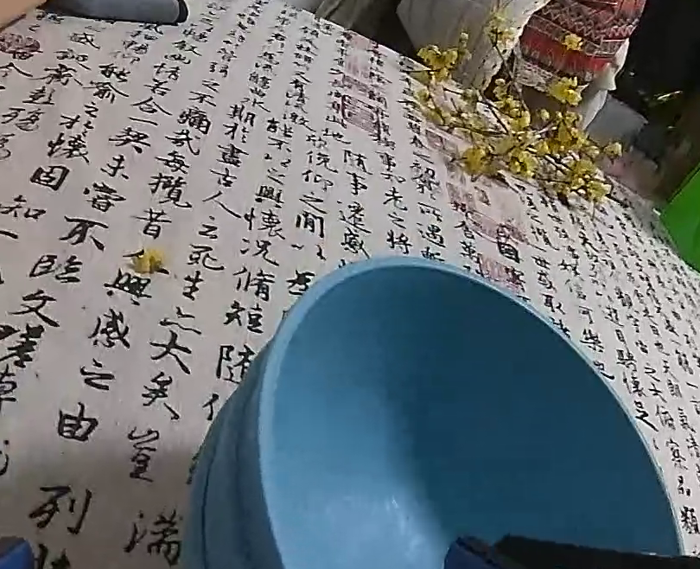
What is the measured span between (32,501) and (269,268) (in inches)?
7.12

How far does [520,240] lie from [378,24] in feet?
2.911

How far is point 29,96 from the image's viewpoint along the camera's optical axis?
1.165 feet

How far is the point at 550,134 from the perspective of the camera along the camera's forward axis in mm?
622

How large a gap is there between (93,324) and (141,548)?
0.102m

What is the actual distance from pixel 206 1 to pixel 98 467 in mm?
524

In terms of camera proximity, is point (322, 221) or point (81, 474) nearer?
point (81, 474)

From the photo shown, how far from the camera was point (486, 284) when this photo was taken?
202mm

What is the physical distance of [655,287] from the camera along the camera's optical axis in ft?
2.067

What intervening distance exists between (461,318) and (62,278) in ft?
0.572

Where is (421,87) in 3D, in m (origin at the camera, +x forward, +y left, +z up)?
(0.681, -0.082, 0.214)

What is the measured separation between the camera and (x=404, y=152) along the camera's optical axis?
0.529 metres

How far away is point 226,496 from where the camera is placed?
0.123m

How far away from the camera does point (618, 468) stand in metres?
0.197

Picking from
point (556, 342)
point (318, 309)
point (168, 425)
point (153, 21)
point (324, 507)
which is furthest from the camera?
point (153, 21)

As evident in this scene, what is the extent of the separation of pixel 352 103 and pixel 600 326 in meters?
0.277

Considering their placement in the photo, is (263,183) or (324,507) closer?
(324,507)

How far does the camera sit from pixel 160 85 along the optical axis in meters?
0.430

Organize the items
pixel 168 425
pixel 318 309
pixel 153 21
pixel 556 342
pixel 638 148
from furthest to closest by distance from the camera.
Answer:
pixel 638 148, pixel 153 21, pixel 168 425, pixel 556 342, pixel 318 309

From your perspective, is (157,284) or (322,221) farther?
(322,221)

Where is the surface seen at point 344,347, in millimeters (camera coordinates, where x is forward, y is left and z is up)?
(187, 2, -18)

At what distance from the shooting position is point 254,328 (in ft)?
0.995

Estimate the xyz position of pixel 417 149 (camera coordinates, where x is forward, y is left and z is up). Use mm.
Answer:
(547, -60, 116)
